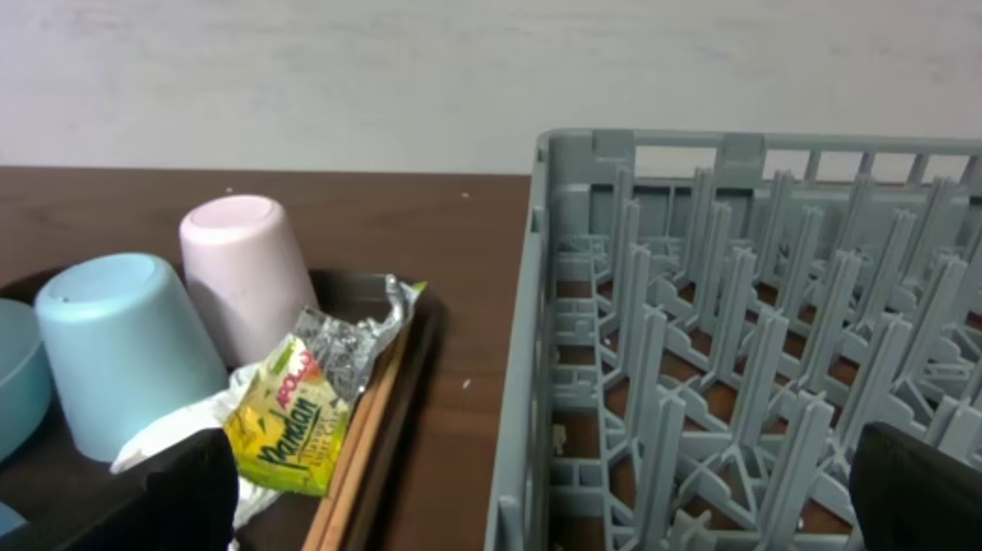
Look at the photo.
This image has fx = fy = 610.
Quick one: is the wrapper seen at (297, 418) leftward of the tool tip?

Yes.

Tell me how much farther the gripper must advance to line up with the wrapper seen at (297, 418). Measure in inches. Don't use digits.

Seven inches.

